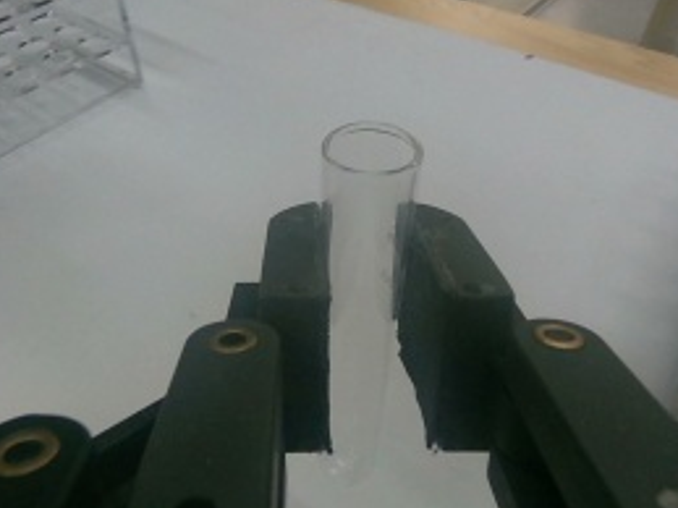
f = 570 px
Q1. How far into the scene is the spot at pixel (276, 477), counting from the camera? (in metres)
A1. 0.056 m

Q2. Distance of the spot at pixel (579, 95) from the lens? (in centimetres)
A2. 34.8 cm

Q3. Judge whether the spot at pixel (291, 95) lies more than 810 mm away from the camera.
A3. no

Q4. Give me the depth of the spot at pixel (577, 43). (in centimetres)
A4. 43.4 cm

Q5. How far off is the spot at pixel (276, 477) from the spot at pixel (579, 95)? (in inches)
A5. 13.8 in

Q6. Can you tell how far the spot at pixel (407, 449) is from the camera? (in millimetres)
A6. 195 mm

